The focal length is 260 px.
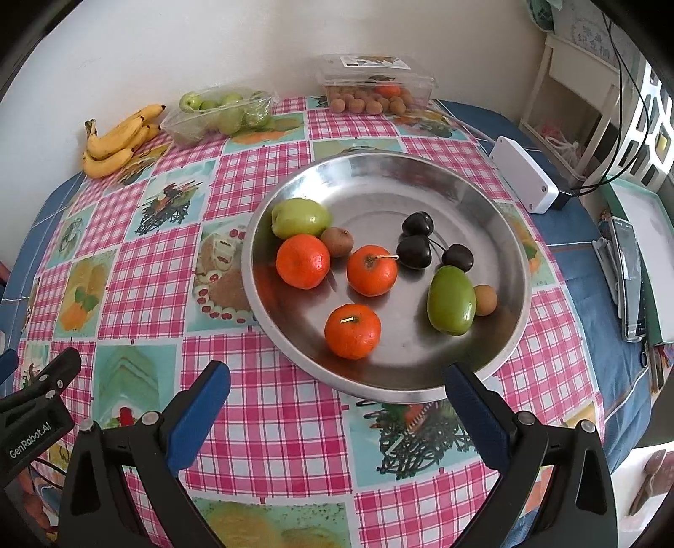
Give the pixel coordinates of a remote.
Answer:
(632, 270)

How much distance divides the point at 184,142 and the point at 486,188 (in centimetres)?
43.6

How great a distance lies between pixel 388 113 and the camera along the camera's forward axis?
342 mm

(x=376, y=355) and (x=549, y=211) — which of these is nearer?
(x=376, y=355)

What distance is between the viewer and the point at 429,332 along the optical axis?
182mm

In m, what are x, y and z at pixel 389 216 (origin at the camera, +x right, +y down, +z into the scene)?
(0.051, -0.069, 0.235)

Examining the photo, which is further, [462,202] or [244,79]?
[244,79]

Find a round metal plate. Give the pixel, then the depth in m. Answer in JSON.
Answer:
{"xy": [421, 186], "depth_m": 0.241}

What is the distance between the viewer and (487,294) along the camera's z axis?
172 mm

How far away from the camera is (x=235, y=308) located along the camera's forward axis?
0.635 ft

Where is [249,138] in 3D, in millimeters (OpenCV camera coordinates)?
(-124, -217, 309)

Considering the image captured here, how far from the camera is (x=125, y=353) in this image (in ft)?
0.56

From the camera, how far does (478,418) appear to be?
0.07 metres

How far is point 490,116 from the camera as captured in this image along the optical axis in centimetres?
38.4

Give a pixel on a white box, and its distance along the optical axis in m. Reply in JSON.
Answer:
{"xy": [525, 175], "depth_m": 0.236}

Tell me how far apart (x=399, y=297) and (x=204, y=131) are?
0.36m

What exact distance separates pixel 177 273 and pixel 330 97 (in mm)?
335

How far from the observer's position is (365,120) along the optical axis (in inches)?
12.97

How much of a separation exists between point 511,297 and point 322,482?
7.60 inches
